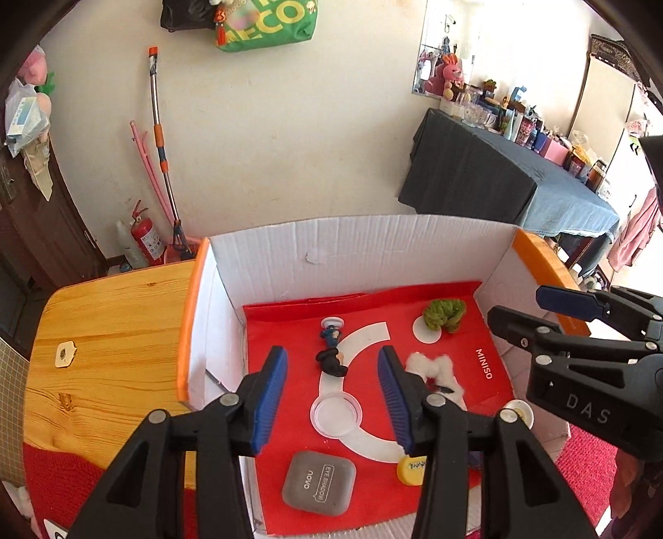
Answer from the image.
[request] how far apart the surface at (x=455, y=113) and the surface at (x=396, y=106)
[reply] 10 inches.
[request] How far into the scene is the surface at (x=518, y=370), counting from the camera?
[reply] 8 inches.
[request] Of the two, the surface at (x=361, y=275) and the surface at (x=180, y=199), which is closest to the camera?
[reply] The surface at (x=361, y=275).
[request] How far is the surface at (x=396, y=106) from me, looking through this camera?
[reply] 35 inches.
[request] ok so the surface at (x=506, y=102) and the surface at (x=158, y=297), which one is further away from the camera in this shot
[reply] The surface at (x=506, y=102).
